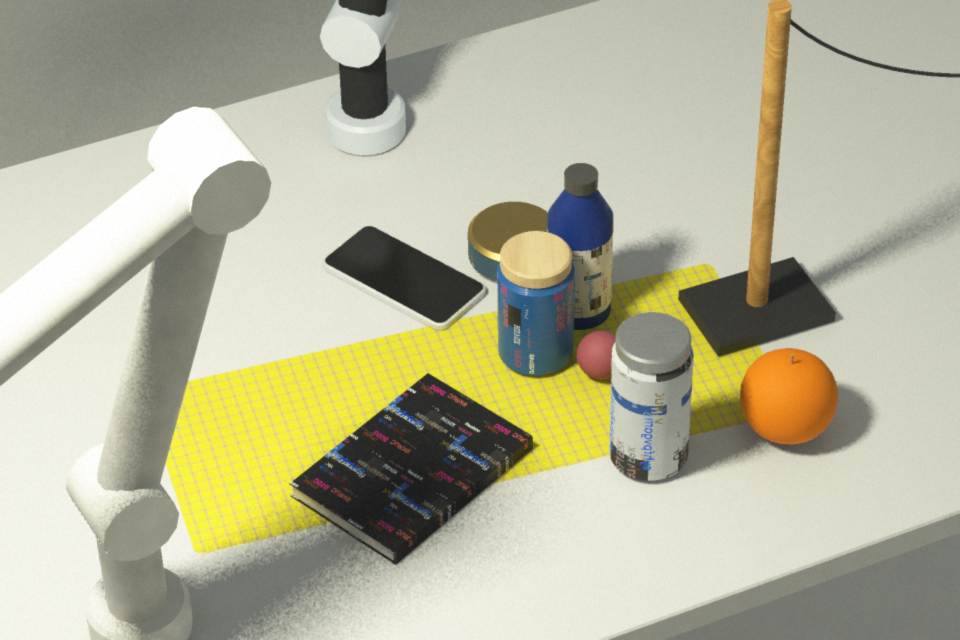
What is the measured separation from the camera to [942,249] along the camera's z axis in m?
2.515

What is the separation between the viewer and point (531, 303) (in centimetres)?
233.1

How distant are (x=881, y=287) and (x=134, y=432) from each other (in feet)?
2.570

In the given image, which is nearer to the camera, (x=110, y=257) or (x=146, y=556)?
(x=110, y=257)

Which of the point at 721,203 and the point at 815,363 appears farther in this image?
the point at 721,203

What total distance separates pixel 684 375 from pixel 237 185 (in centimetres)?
48.9

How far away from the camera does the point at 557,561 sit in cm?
223.7

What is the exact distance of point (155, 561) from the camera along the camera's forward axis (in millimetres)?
2117

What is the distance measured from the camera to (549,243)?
7.695ft

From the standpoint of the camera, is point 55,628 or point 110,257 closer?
point 110,257

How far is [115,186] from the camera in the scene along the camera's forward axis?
8.519 ft

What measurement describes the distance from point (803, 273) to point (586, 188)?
0.817 ft

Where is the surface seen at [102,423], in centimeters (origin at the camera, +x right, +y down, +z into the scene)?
(-33.0, 9.0, 236.1)

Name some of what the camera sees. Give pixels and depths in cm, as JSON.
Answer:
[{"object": "jar", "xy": [535, 303], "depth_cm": 233.1}, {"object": "bottle", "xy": [586, 242], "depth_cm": 236.9}]

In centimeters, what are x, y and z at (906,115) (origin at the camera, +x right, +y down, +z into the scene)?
(42.0, -20.2, 266.1)

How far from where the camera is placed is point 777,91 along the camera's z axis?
2.270 metres

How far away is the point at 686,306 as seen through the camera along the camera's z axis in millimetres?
2450

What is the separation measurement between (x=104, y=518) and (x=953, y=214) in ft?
3.028
